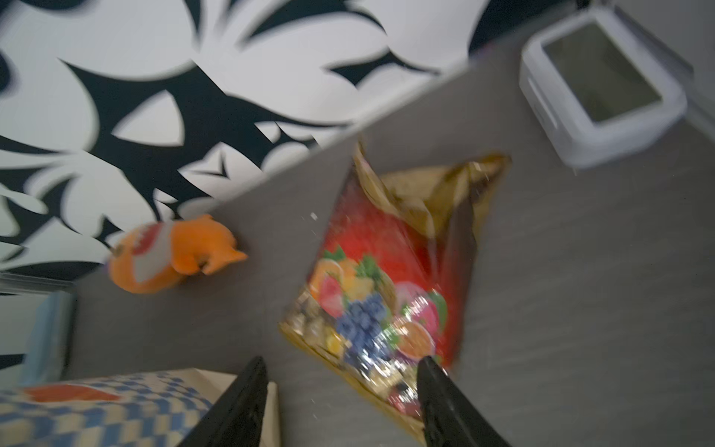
If someone wants to set a spoon beside the orange plush toy on the same side as the gripper, which side, right or left, in the camera's view should they use?
right
Within the frame, could more equal-width items be lined up side by side to the left of the orange plush toy than to its right?
no
